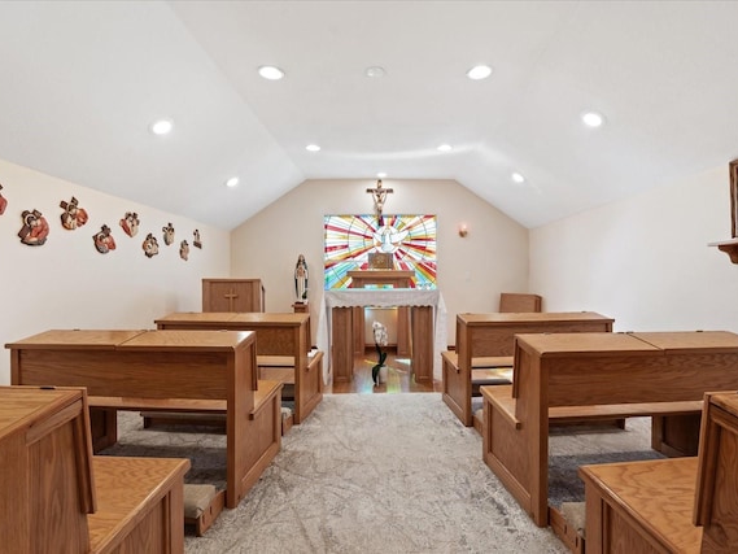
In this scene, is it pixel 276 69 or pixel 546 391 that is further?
pixel 276 69

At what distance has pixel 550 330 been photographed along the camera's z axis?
2815 millimetres

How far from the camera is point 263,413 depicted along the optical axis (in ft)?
7.24

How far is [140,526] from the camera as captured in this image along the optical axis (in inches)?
46.4

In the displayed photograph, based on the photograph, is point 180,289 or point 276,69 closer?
point 276,69

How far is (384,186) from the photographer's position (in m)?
6.03

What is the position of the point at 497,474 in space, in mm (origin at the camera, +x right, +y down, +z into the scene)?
(680, 1040, 2037)

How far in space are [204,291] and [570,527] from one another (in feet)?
14.4

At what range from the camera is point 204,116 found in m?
3.10

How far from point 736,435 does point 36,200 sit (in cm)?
362

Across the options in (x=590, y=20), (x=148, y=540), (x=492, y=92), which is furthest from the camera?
(x=492, y=92)

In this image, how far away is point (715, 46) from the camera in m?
1.83

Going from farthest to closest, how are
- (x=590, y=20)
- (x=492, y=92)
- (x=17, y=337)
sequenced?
(x=492, y=92), (x=17, y=337), (x=590, y=20)

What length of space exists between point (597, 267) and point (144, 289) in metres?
4.64

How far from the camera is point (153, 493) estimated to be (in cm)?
120

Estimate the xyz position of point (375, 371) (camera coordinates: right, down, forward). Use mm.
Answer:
(78, 1040, 4293)

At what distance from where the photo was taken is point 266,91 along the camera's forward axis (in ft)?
9.99

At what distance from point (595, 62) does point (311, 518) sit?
2.89 meters

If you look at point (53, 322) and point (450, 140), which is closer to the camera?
point (53, 322)

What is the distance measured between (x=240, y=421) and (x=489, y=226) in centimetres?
511

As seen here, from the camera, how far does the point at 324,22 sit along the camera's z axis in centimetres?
219

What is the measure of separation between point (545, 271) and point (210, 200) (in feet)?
14.9

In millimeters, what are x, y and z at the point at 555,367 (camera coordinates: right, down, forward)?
(801, 388, 1643)
